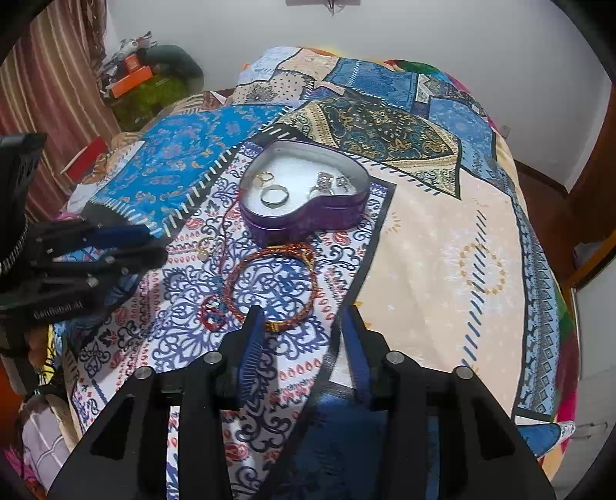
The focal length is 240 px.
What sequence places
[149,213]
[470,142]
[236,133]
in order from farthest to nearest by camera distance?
[470,142], [236,133], [149,213]

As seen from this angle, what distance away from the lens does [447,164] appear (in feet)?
0.796

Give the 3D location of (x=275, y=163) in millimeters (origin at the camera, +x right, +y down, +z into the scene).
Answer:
(-22, -79, 197)

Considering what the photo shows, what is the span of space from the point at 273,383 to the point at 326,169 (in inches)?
6.37

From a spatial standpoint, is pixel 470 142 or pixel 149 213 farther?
pixel 470 142

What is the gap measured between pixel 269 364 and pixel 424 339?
0.320ft

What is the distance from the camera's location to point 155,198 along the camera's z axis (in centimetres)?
20.3

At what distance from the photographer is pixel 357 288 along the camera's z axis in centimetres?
13.9

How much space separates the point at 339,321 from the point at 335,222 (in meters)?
0.077

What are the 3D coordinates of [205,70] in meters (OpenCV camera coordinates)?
(-0.666, -1.287, 1.198)

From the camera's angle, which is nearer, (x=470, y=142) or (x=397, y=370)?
(x=397, y=370)

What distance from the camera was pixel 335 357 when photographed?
0.119 m

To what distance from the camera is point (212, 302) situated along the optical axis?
0.484 feet

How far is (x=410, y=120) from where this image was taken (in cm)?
26.7

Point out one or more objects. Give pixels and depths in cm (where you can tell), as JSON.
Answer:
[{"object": "red-and-gold braided bracelet", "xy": [270, 285]}, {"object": "curtain", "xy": [50, 89]}, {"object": "purple heart-shaped tin", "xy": [308, 215], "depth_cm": 15.8}]

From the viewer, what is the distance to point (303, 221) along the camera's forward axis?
0.159 meters

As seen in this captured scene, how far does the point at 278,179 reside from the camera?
0.184m

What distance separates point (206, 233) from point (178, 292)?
2.39 inches
